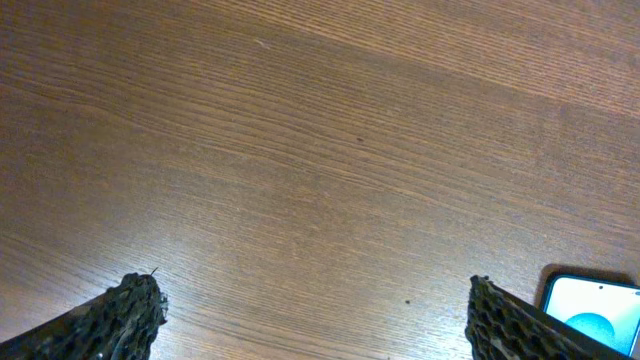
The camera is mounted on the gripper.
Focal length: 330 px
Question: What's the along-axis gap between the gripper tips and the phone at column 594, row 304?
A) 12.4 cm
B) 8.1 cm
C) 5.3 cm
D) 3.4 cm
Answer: A

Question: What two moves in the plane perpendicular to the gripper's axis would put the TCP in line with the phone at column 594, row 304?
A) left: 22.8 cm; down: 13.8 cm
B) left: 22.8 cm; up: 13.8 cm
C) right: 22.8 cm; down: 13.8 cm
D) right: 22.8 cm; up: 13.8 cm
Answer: C

